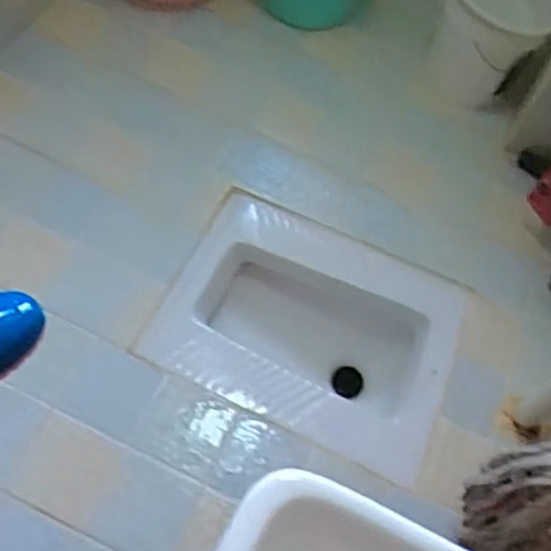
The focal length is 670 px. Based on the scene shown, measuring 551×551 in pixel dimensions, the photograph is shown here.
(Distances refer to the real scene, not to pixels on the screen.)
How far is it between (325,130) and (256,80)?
0.221 meters

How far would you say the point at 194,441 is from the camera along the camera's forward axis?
1.232m

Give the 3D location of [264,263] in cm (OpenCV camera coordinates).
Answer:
(-2.2, -2.9, 147.0)

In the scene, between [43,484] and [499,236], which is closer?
[43,484]

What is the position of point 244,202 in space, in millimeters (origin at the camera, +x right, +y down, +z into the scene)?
(-66, -165, 1487)

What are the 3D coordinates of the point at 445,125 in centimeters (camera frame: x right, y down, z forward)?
(44.8, -39.7, 171.7)

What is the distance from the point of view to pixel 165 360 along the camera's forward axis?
128.7 centimetres

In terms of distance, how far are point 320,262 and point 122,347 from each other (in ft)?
1.468

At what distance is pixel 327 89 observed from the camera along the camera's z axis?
5.771 ft

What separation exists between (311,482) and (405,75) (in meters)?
1.576

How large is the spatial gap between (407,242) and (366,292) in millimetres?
168

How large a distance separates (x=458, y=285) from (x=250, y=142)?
589 millimetres

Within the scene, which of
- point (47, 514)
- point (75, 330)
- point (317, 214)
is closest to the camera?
point (47, 514)

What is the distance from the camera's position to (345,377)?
60.62 inches

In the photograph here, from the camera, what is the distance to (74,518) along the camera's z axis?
115.2cm

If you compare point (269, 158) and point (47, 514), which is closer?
point (47, 514)

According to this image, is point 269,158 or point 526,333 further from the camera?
point 269,158

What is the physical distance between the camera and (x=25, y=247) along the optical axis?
135.9 cm

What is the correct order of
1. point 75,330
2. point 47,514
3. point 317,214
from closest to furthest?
point 47,514, point 75,330, point 317,214

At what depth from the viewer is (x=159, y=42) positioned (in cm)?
167.7

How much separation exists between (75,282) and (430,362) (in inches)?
28.98

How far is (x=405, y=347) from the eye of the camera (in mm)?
1487

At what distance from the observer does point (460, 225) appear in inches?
62.20
